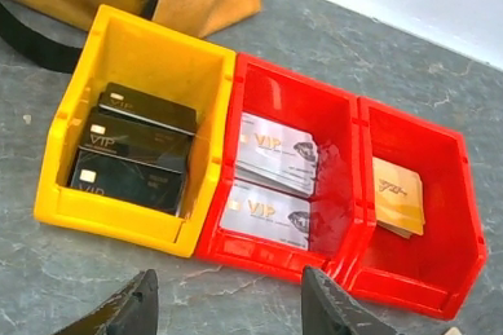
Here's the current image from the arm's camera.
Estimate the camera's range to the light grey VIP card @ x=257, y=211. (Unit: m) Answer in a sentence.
The z-distance from the camera to the light grey VIP card @ x=257, y=211 is 0.458 metres.

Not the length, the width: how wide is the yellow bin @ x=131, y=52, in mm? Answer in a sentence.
The yellow bin @ x=131, y=52 measures 121 millimetres across.

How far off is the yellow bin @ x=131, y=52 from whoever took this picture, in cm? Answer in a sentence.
Measured from the camera, the yellow bin @ x=131, y=52 is 43.2 centimetres away.

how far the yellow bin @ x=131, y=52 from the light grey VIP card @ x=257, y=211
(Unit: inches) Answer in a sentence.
The real-world distance between the yellow bin @ x=131, y=52 and the light grey VIP card @ x=257, y=211 is approximately 6.9 inches.

